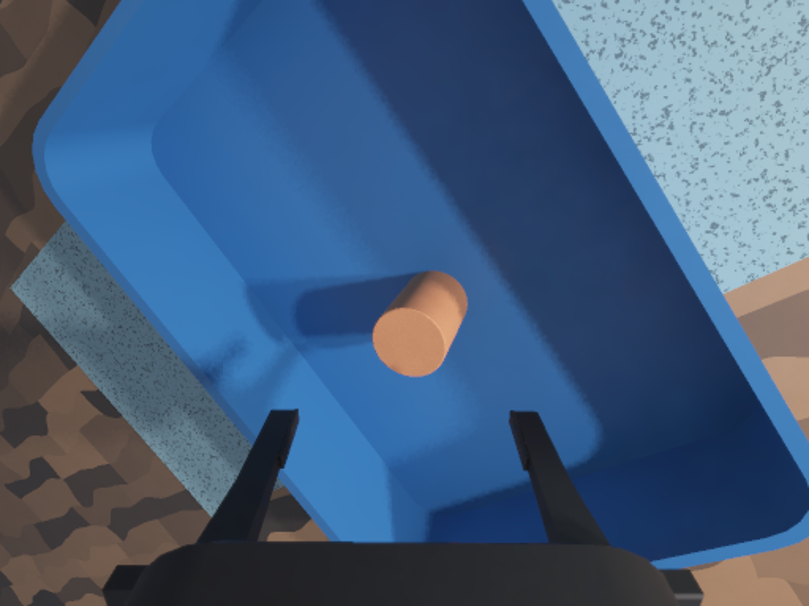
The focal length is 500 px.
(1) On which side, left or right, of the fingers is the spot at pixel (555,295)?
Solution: right
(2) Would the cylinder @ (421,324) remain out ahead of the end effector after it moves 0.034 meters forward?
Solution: Yes
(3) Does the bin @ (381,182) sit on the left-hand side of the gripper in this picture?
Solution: Yes
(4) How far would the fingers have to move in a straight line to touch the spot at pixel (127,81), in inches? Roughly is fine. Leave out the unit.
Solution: 7
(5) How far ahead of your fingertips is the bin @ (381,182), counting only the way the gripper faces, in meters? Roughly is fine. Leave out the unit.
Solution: 0.10
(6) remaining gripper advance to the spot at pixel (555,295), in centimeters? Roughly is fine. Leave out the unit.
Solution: 8
